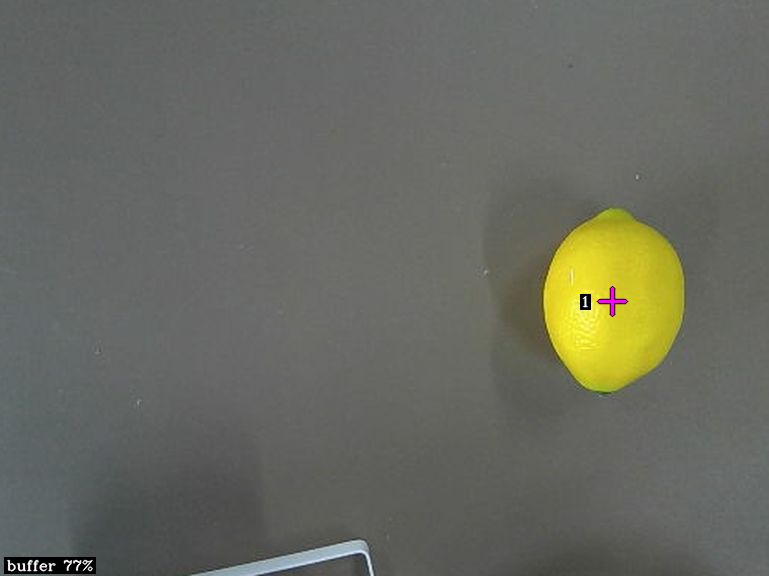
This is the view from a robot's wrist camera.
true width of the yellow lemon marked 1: 72 mm
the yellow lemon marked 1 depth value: 336 mm
